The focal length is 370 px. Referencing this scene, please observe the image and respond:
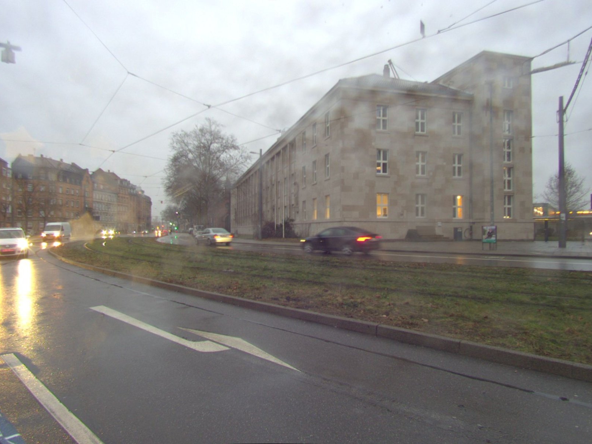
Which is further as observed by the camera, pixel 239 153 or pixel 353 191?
pixel 239 153

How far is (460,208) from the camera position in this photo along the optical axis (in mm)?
33092

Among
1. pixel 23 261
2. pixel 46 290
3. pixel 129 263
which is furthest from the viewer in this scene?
pixel 23 261

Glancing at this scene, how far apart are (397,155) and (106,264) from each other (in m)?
24.0

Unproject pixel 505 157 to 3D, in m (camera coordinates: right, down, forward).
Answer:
(17.76, -5.34, 32.44)

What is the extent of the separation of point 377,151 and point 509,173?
13.0 metres

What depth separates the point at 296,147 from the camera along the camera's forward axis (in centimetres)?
4111

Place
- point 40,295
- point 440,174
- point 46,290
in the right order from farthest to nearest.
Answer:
point 440,174 > point 46,290 > point 40,295

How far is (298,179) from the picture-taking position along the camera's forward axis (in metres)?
40.2

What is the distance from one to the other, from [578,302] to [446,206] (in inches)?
1039

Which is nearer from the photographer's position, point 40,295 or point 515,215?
point 40,295

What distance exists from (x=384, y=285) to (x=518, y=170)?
96.8 ft

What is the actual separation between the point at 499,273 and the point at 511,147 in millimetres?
25765

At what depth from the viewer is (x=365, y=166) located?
98.4 feet

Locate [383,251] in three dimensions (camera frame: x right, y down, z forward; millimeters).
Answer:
(4154, 1349, 17844)

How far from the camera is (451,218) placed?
106ft

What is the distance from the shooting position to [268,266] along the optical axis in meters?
13.2

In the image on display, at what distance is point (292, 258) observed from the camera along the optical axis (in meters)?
17.7

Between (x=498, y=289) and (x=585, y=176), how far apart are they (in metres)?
77.6

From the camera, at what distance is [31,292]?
836cm

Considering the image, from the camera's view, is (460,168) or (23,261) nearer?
(23,261)

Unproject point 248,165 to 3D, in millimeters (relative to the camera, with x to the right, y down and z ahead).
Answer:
(-7271, -8292, 55348)

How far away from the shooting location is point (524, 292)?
8064 millimetres
